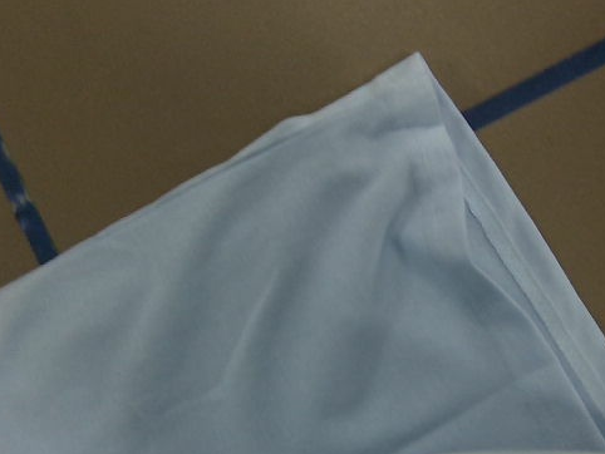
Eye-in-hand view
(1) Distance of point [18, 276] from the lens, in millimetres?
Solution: Approx. 260 mm
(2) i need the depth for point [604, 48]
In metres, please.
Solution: Approx. 0.234 m
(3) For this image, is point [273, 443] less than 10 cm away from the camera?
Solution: No
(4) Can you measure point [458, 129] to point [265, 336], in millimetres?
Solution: Approx. 117 mm
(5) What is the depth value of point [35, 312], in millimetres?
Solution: Approx. 253 mm
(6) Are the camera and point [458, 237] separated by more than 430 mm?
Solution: No
